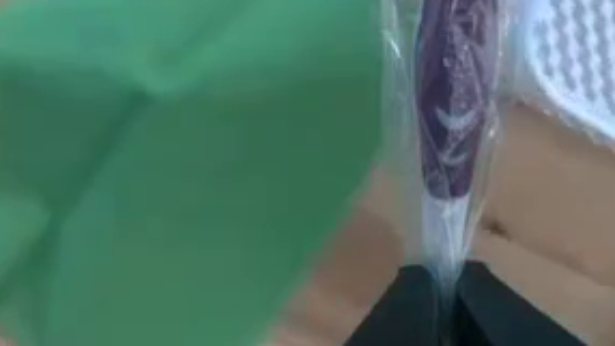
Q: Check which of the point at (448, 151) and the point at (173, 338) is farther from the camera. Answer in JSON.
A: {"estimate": "point at (173, 338)"}
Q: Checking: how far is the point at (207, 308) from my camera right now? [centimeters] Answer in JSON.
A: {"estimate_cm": 26.7}
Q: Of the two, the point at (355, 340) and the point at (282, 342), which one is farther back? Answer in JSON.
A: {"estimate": "point at (282, 342)"}
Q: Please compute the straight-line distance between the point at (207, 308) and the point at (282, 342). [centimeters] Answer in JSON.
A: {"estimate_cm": 3.4}
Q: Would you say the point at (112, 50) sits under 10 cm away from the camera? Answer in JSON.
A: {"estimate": false}
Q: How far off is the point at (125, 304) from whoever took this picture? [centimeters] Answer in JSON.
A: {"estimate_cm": 26.0}
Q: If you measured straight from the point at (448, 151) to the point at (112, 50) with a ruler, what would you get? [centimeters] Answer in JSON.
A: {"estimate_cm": 16.5}
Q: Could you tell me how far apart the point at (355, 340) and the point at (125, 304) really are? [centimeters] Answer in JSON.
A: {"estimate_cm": 19.8}
